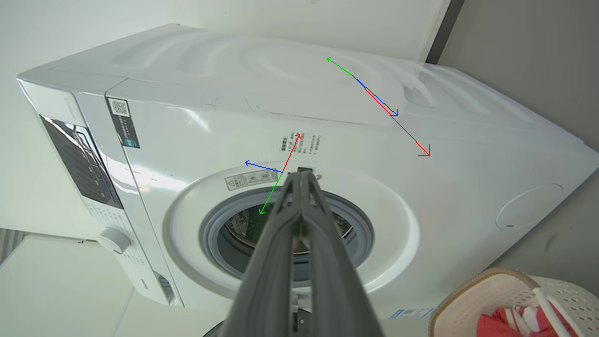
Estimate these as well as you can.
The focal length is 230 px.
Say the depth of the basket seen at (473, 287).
around 407 millimetres
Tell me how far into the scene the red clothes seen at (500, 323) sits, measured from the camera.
around 417 millimetres
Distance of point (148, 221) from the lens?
around 388 millimetres
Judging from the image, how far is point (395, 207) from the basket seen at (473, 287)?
around 212 millimetres
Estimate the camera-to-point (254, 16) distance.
around 725 millimetres
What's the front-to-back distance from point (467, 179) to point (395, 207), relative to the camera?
around 64 millimetres
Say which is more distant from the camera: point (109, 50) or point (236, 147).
point (109, 50)
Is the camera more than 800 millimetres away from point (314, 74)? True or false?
false
